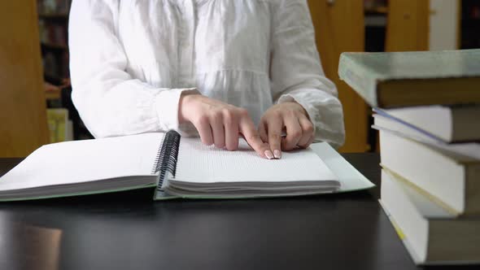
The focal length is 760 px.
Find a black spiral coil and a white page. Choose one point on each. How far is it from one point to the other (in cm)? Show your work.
Black spiral coil: at (167, 156), depth ≈ 109.2 cm
White page: at (246, 165), depth ≈ 107.2 cm
Gap in the image plane ≈ 11.5 cm
Depth gap = 109.2 − 107.2 = 2.0 cm
Straight-line distance = √(gap in the image plane² + depth gap²) = √(11.5² + 2.0²) = 11.7 cm
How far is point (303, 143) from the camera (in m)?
1.184
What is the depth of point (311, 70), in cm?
162.0
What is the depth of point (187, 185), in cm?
100.3
